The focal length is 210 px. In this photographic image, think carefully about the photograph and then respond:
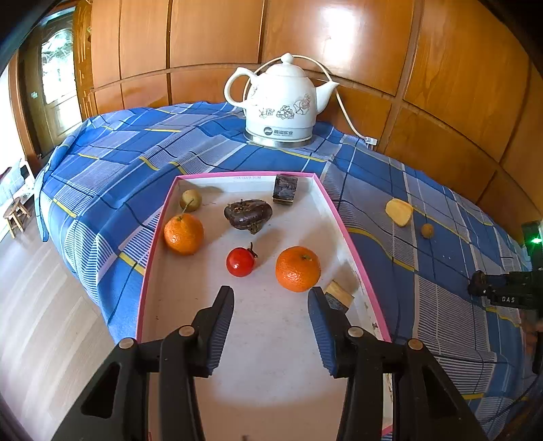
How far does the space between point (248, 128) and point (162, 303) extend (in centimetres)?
37.4

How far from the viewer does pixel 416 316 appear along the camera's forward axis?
0.173 metres

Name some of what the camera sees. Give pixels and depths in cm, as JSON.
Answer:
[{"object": "white kettle", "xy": [280, 102], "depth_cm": 32.3}]

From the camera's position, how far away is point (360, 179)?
335 mm

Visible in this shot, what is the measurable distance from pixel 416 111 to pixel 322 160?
33.4cm

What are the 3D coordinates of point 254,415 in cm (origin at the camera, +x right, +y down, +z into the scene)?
(-1.1, 13.1, 11.0)

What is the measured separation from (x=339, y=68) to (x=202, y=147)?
0.397 meters

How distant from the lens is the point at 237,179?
261 millimetres

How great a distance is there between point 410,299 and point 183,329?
0.742 feet

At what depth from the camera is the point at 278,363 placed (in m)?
0.141

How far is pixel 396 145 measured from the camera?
1.478 ft

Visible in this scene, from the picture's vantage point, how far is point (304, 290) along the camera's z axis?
170mm

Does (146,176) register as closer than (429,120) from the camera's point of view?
Yes

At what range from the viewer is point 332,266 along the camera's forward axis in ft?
0.675

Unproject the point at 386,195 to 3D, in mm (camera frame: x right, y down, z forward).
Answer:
(203, -71, 319)

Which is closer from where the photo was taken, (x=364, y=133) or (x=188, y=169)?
(x=188, y=169)

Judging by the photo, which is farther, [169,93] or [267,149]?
[169,93]

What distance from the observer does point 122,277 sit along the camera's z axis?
0.178 meters
